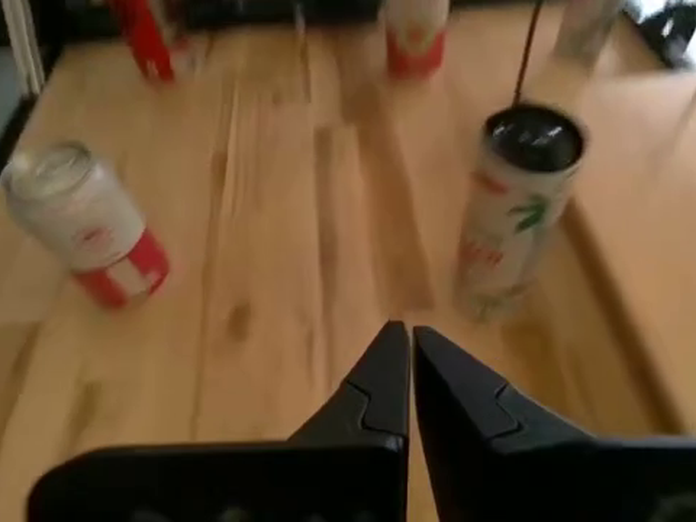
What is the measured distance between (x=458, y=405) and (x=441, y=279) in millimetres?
318

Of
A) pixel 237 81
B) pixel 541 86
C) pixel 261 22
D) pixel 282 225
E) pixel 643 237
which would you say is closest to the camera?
pixel 643 237

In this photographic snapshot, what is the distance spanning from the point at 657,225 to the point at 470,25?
15.34 inches

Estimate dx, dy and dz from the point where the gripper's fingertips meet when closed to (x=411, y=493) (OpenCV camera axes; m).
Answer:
(0.022, 0.126, 0.181)

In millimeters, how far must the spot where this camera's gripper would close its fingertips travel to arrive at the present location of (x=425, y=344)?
18

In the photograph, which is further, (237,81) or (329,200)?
(237,81)

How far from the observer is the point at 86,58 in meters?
0.61

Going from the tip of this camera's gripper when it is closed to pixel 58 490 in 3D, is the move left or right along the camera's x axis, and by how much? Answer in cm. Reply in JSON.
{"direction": "left", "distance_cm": 3.8}

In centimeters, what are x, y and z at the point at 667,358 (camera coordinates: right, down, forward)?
(19.8, 6.1, 27.7)

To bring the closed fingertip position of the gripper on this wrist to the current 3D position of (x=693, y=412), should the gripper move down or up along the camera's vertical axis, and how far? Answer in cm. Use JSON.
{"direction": "down", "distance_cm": 6.9}

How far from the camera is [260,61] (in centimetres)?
58.1

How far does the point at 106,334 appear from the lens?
37.3cm

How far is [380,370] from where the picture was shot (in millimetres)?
78

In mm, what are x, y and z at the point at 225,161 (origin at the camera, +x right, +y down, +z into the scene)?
(-122, -100, 480)

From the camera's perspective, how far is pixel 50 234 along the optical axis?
1.020 ft

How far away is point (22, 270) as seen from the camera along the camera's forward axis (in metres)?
0.42

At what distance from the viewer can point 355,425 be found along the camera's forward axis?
0.199 ft

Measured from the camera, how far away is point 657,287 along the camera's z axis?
307 mm

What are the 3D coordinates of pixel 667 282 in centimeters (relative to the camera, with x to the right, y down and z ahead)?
(22.0, 1.4, 30.9)

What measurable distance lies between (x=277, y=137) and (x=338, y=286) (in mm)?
199

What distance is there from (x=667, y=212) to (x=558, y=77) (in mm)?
248

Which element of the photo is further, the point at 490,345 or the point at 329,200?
the point at 329,200

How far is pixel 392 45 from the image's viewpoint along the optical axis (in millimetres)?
524

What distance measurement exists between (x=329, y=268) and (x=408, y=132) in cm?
18.5

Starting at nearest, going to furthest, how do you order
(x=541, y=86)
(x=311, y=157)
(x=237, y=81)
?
1. (x=311, y=157)
2. (x=541, y=86)
3. (x=237, y=81)

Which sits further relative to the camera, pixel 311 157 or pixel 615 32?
pixel 615 32

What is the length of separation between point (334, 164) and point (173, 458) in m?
0.45
